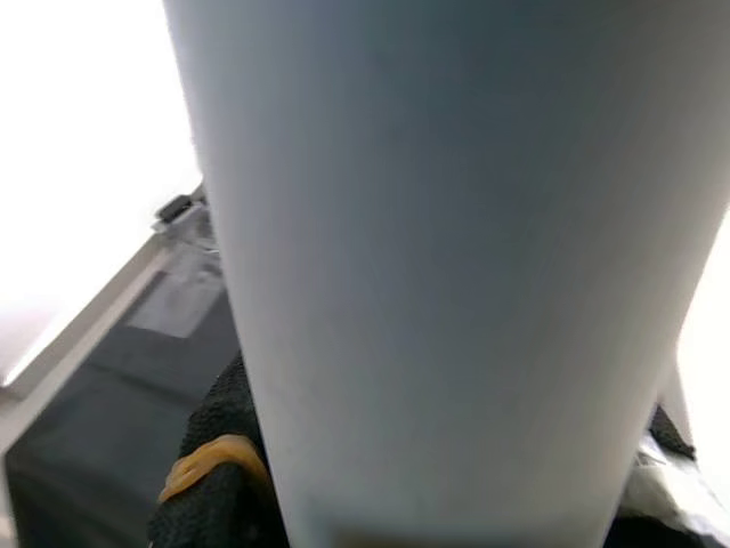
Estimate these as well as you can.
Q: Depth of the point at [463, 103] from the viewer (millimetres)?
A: 40 millimetres
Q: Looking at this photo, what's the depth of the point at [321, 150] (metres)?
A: 0.043 metres
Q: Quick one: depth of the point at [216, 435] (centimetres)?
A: 6.4 centimetres
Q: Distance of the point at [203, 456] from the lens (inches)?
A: 2.5 inches
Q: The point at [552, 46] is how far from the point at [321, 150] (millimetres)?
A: 21 millimetres
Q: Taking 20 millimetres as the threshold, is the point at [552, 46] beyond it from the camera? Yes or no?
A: yes
